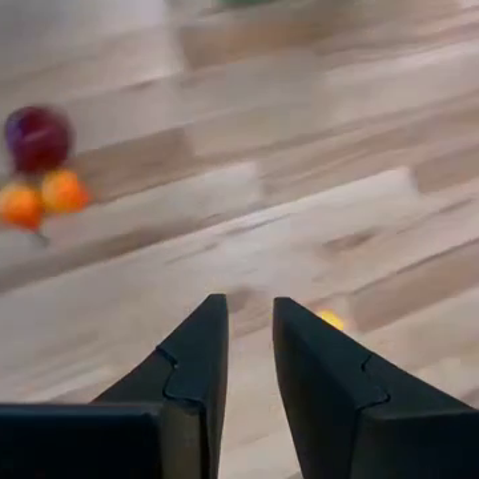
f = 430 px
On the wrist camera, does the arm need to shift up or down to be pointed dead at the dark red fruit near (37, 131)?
up

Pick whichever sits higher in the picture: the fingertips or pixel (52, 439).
the fingertips

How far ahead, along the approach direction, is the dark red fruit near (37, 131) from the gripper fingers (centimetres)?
21.2

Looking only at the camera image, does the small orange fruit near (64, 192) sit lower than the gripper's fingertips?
no

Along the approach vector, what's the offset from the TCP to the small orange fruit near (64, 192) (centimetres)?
21.6

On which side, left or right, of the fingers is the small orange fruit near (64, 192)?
left

